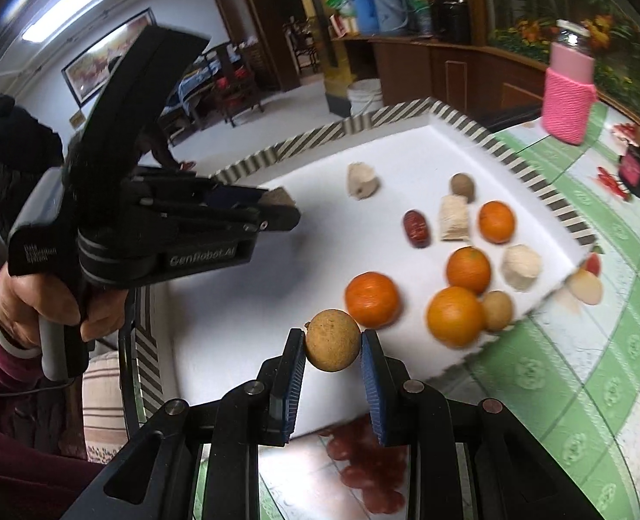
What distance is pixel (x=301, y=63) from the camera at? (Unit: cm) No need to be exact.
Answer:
About 352 cm
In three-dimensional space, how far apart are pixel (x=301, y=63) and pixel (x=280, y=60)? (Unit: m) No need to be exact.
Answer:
About 0.94 m
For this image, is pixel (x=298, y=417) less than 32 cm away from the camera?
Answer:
Yes
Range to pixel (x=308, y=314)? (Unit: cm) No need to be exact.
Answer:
About 17 cm
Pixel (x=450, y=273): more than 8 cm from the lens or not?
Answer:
Yes
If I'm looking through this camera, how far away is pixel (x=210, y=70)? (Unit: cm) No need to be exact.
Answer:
About 223 cm
